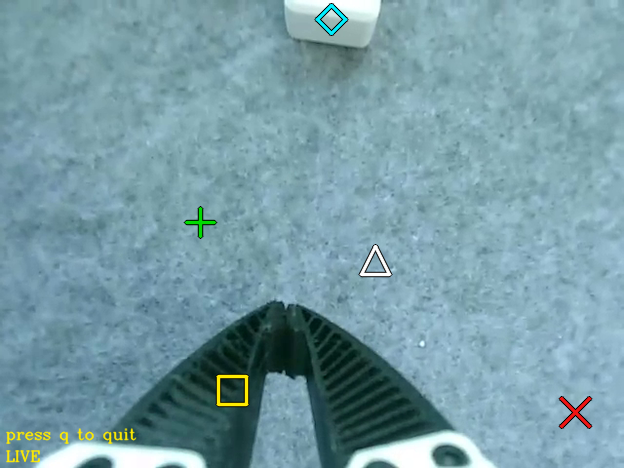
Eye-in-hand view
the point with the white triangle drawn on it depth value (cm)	19.3
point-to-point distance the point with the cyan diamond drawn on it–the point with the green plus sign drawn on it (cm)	10.4
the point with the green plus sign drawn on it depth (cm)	19.5
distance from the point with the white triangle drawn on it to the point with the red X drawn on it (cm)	10.5
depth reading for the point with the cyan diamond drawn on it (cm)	18.6
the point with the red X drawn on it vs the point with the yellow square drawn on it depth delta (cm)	9.1
